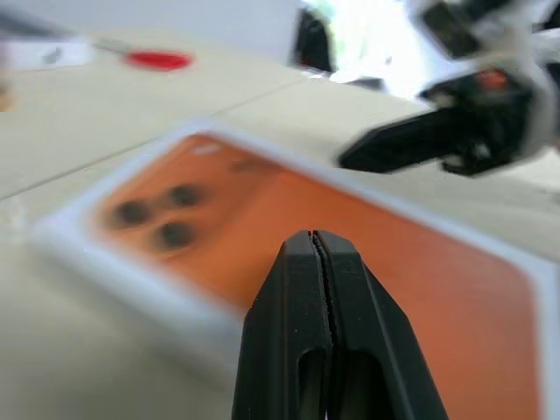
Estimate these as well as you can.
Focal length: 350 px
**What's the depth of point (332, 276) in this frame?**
Roughly 7.0 centimeters from the viewpoint.

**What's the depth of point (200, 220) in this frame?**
Roughly 12.0 centimeters from the viewpoint.

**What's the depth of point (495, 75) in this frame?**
Roughly 18.1 centimeters from the viewpoint.

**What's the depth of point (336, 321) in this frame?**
Roughly 6.1 centimeters from the viewpoint.

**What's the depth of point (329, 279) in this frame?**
Roughly 7.0 centimeters from the viewpoint.

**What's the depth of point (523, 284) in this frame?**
Roughly 12.5 centimeters from the viewpoint.

